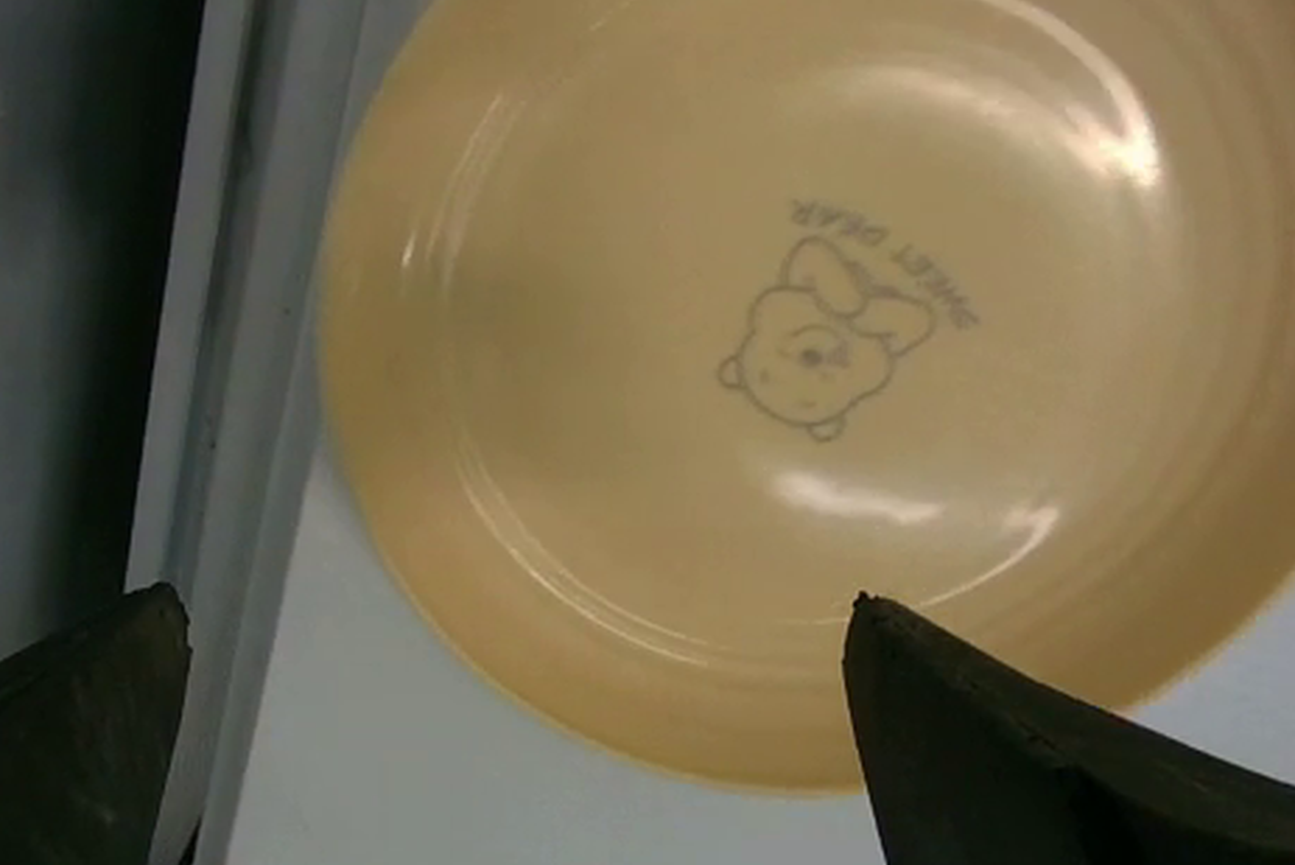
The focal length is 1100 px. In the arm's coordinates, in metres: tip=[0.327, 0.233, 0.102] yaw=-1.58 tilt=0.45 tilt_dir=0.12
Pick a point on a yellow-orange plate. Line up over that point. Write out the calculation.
Yellow-orange plate: at (907, 202)
Where the gripper would land: (562, 402)
Gap right in the picture ≈ 0.066 m
Gap up in the picture ≈ 0.041 m
Picture right, in the arm's axes = (cos(yaw), sin(yaw)) = (cos(-1.58), sin(-1.58)) = (-0.009, -1.000)
Picture up, in the arm's axes = (-sin(yaw), cos(yaw)) = (1.000, -0.009)
Move = gap right × picture right + gap up × picture up = 0.066 × (-0.009, -1.000) + 0.041 × (1.000, -0.009) = (0.040, -0.066) m
New position = tip + move = (0.327, 0.233) + (0.040, -0.066) = (0.367, 0.167) m
Distance to move = √(0.040² + (-0.066)²) = 0.077 m
Lined up before moving (within 0.02 m)? 0.077 ≥ 0.02, so no
